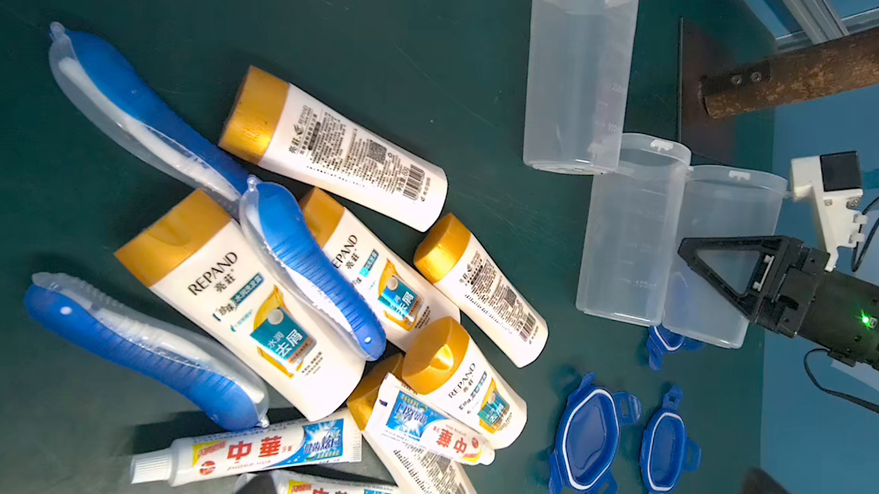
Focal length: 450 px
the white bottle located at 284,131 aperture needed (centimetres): 3.6
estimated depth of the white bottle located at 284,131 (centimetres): 22.0
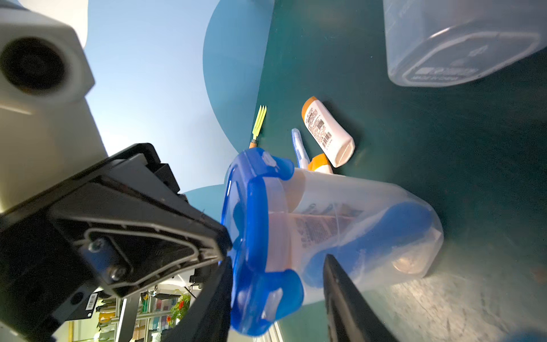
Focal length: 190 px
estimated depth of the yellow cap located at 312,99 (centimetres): 29.6
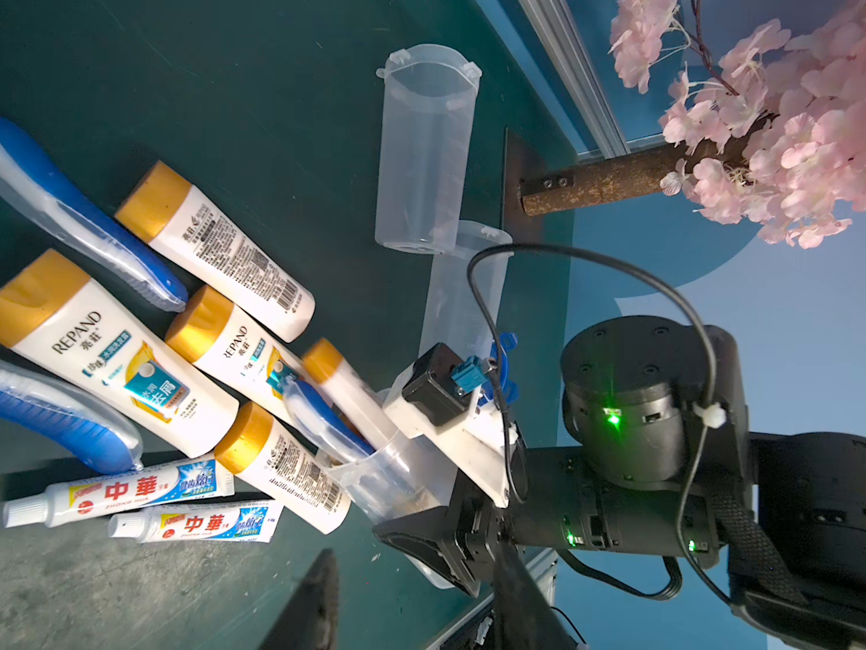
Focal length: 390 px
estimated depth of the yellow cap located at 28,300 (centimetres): 16.9
